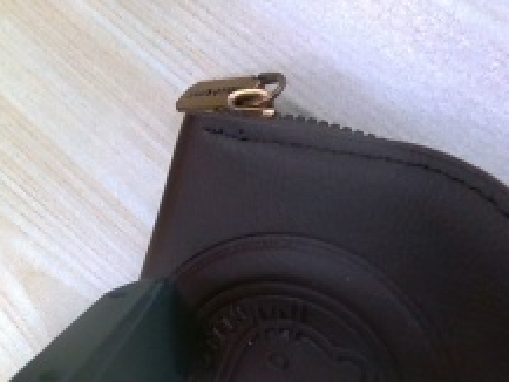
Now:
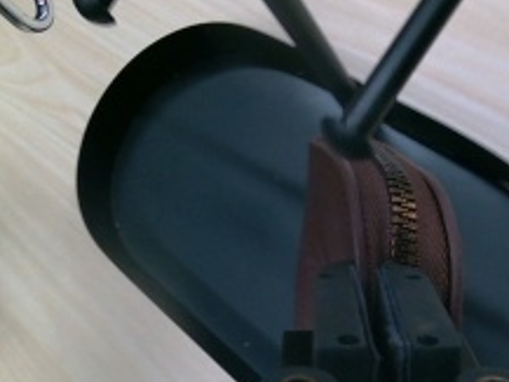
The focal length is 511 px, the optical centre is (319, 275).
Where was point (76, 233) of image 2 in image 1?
out of view
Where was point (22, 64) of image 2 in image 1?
out of view
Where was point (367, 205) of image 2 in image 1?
moved
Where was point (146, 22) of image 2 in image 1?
out of view
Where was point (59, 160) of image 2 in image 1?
out of view
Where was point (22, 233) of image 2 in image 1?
out of view
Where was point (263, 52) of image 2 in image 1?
out of view
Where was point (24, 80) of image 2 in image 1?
out of view
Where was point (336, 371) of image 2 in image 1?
on the gripper
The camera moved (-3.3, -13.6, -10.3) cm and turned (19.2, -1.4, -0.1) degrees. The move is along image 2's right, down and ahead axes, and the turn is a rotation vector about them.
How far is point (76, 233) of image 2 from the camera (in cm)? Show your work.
In image 1: out of view, so can't triangulate
Estimated depth ≈ 33.3 cm
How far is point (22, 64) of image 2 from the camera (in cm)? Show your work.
In image 1: out of view, so can't triangulate
Estimated depth ≈ 39.2 cm
